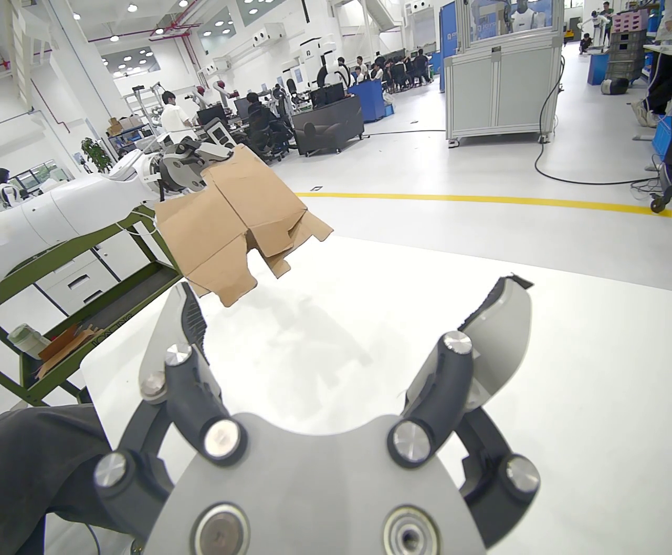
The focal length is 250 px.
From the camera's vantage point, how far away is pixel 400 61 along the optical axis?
15.912ft

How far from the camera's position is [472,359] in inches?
2.81

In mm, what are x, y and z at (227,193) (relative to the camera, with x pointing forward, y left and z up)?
(303, 116, 92)

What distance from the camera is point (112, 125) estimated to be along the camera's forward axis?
4372 mm

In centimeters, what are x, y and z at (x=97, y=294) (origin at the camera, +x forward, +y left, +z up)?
(140.6, 129.4, -14.3)

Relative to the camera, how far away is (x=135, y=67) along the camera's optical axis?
18.793 feet

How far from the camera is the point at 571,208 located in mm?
1414

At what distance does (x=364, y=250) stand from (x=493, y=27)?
3018 mm

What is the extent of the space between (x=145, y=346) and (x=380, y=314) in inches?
20.03

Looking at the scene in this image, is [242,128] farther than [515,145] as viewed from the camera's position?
Yes

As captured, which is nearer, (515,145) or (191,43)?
(515,145)

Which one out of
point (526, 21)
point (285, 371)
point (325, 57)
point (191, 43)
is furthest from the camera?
point (191, 43)

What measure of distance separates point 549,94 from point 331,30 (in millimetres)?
5969

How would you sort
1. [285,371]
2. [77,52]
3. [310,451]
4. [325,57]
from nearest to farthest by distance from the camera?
[310,451]
[285,371]
[325,57]
[77,52]

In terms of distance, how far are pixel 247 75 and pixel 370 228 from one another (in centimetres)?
678.8

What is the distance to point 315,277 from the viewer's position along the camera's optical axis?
0.566 m

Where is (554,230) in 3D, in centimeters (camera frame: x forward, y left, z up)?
(132.0, -130.7, 21.5)

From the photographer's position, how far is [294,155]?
461.3 centimetres

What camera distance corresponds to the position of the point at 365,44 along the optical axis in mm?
5749

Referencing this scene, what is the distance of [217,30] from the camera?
590.0 cm

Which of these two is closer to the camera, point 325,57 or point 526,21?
point 526,21

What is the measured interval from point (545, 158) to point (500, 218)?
43.14 inches
